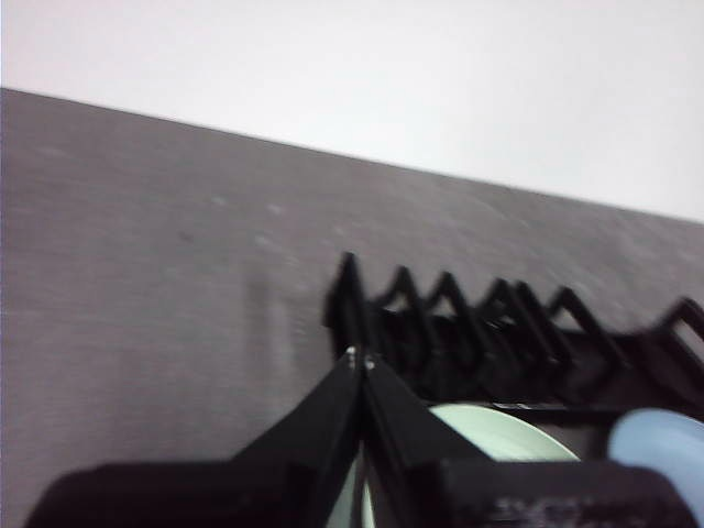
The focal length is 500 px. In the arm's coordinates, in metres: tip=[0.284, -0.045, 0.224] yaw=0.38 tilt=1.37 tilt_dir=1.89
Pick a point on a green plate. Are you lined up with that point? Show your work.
Green plate: at (501, 432)
Where the gripper would land if lowered straight down: below the picture
Offset right in the picture ≈ 0.175 m
Offset up in the picture ≈ 0.167 m
Picture right, in the arm's axes = (cos(yaw), sin(yaw)) = (cos(0.38), sin(0.38)) = (0.929, 0.371)
Picture up, in the arm's axes = (-sin(yaw), cos(yaw)) = (-0.371, 0.929)
Move = offset right * picture right + offset up * picture up = 0.175 * (0.929, 0.371) + 0.167 * (-0.371, 0.929) = (0.101, 0.220) m
New position = tip + move = (0.284, -0.045) + (0.101, 0.220) = (0.385, 0.175) m
Distance to move = sqrt(0.101^2 + 0.220^2) = 0.242 m
Lined up (within 0.02 m)? 0.242 >= 0.02, so no
